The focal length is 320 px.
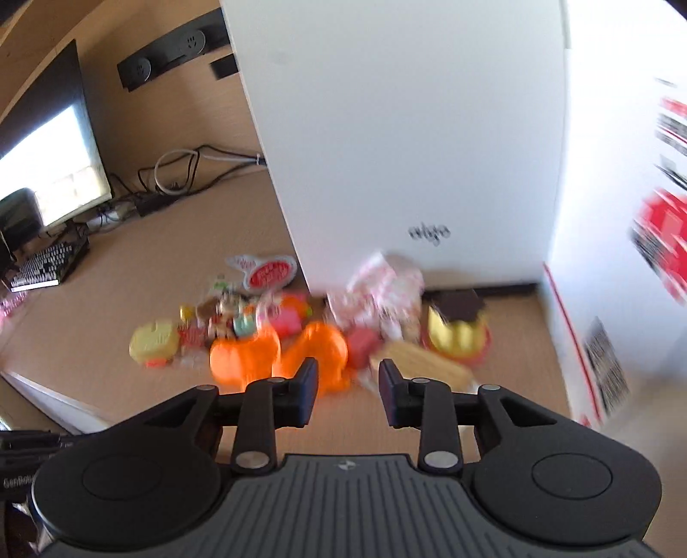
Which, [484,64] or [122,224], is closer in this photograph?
[484,64]

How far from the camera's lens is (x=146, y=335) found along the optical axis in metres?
0.28

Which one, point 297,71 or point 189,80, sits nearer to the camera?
point 297,71

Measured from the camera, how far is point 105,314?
0.37 m

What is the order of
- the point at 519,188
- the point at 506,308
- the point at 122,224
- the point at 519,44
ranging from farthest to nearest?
the point at 122,224 → the point at 506,308 → the point at 519,188 → the point at 519,44

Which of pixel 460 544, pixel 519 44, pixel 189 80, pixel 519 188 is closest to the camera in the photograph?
pixel 460 544

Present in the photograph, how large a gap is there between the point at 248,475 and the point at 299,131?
192 millimetres

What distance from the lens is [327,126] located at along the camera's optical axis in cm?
18.2

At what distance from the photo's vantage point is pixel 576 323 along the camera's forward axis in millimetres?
174

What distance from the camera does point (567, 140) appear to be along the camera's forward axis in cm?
15.6

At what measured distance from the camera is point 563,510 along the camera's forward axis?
0.04m

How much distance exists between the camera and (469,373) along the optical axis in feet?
0.64

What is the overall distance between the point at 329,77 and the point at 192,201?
1.849 ft

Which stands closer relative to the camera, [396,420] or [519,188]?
[396,420]

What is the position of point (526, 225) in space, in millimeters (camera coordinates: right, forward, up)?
(133, 208, 50)

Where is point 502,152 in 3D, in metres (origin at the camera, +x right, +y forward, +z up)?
(0.100, 0.176, 0.090)

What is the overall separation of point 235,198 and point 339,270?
0.40m

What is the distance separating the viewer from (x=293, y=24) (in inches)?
5.32

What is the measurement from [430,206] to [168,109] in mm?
661

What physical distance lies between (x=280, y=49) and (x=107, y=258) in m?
0.59

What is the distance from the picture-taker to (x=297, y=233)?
0.24 metres

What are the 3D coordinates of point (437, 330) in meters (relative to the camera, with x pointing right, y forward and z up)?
(0.064, 0.219, -0.027)

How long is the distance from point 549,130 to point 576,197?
0.154 feet
